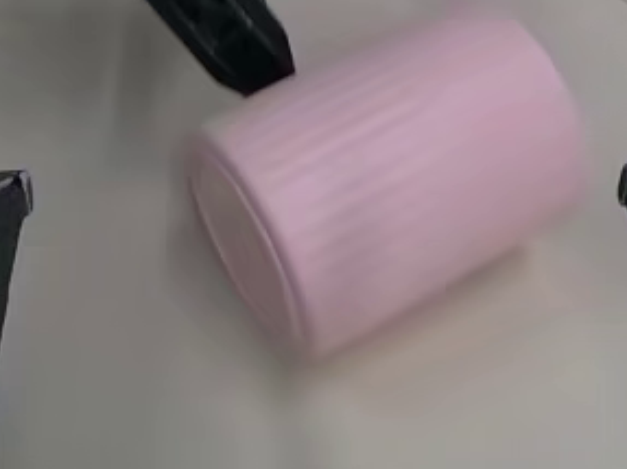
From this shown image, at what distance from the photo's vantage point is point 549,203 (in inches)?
9.94

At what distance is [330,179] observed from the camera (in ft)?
0.728

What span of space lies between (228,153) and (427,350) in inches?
3.46

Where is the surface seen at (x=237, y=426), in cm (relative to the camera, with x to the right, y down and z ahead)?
(-2.2, 5.4, 25.3)

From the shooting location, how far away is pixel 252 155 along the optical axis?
0.225 metres

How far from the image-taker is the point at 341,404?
0.841ft

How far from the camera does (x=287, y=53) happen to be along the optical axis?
277mm

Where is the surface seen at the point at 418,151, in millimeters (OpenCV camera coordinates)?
(28, -22, 228)

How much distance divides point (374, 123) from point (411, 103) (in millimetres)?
12

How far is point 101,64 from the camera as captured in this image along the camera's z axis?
33.3 centimetres

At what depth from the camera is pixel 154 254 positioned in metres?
0.288

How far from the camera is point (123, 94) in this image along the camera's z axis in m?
0.325

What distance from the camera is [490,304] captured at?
0.898 feet

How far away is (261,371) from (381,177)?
0.247ft

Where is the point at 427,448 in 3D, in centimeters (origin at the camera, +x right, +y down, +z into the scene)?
(3.1, 5.8, 24.7)

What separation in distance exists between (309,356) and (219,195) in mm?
50

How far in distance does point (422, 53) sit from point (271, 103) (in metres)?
0.046

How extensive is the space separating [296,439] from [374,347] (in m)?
0.037
